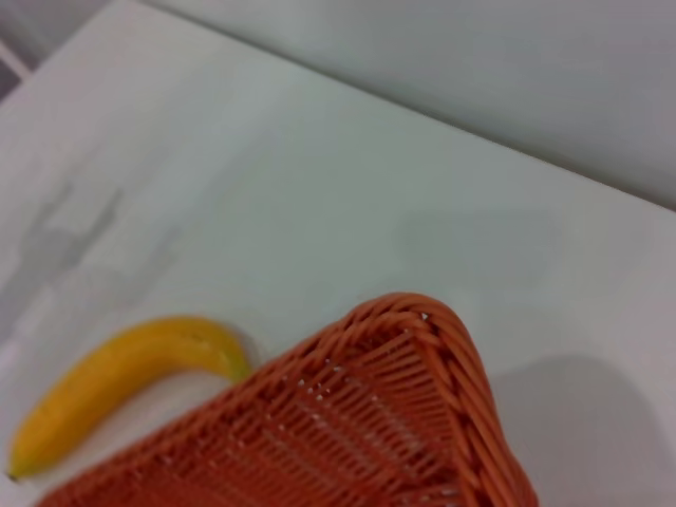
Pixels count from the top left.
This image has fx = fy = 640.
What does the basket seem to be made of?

Woven plastic or wicker strands

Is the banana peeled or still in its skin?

The banana is still in its skin.

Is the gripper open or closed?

The gripper's fingers aren't visible in this photo, so I can't tell whether it is open or closed.

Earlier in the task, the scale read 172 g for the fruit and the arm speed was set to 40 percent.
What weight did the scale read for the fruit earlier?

The scale read 172 g for the fruit.

Which of these two is further from the camera: pixel 173,214, pixel 444,277?

Pixel 173,214 is farther.

